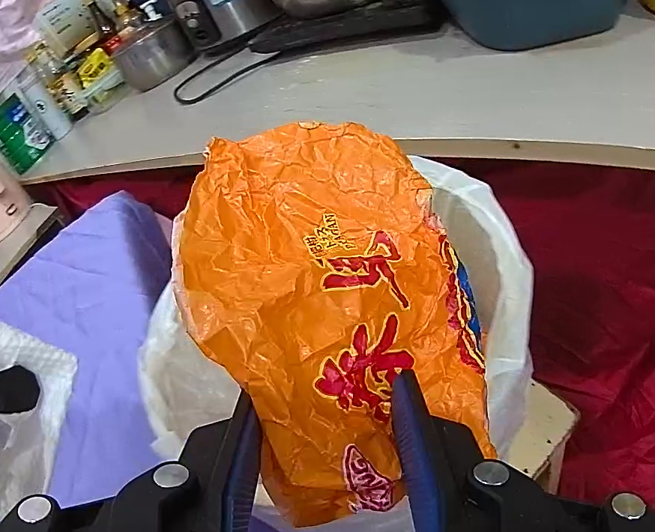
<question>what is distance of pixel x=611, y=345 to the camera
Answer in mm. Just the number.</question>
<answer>534</answer>
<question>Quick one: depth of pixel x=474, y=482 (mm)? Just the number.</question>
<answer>75</answer>
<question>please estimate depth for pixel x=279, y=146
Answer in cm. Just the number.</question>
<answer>15.9</answer>
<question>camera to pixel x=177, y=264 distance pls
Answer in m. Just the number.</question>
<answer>0.135</answer>
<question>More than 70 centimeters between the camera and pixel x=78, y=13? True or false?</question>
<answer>true</answer>
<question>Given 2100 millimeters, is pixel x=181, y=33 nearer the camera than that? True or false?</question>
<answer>true</answer>
